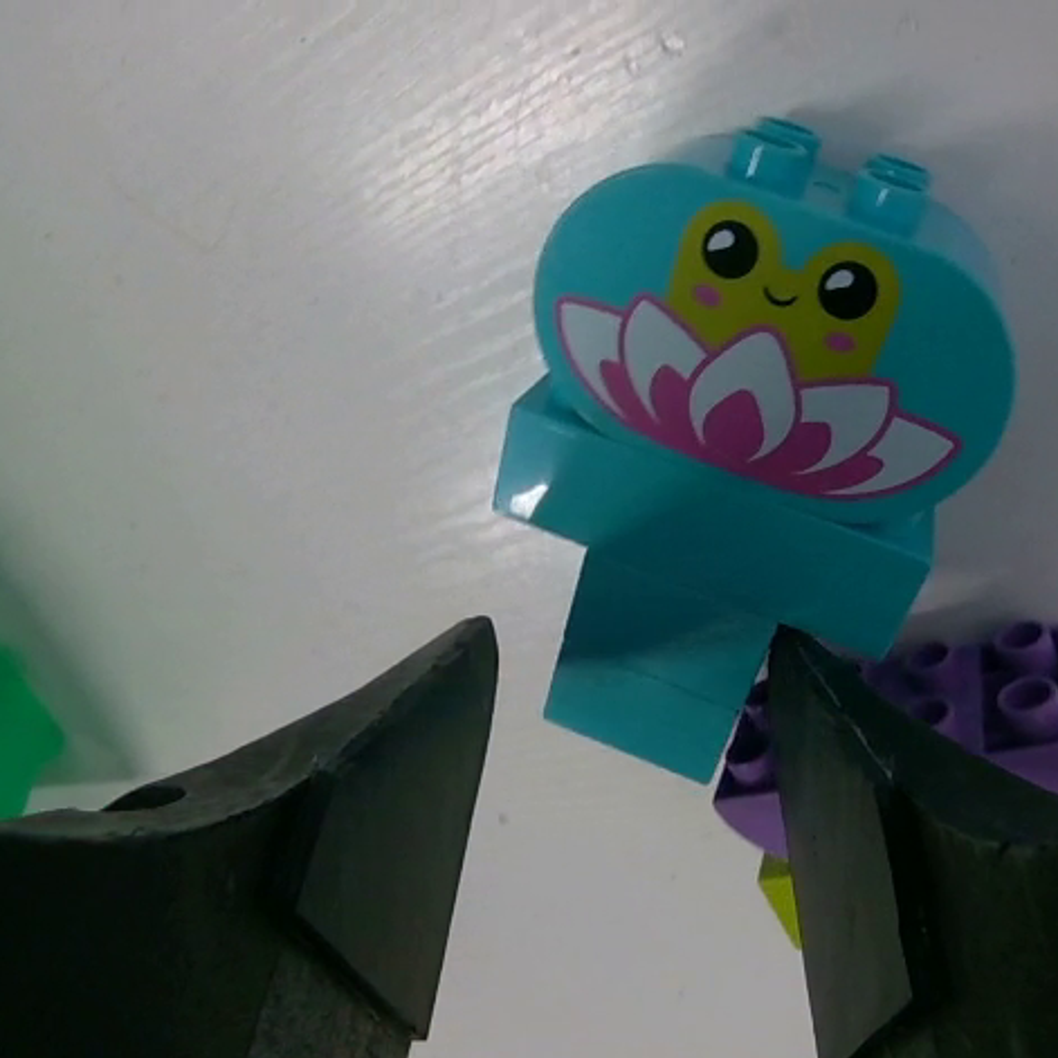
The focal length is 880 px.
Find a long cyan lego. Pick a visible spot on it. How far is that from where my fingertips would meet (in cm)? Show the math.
Where the fingertips would meet: at (628, 643), depth ≈ 14.9 cm
Long cyan lego: at (773, 342), depth ≈ 11.0 cm
Ahead = object depth - fingertip depth = 11.0 - 14.9 = -3.9 cm
Right of the fingertips ≈ 2.0 cm
Down from the fingertips ≈ -4.2 cm
Total distance = sqrt(ahead^2 + right^2 + down^2) = sqrt((-3.9)^2 + 2.0^2 + (-4.2)^2) = 6.1 cm
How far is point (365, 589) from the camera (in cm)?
19.2
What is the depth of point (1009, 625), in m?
0.15
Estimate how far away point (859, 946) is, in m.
0.08
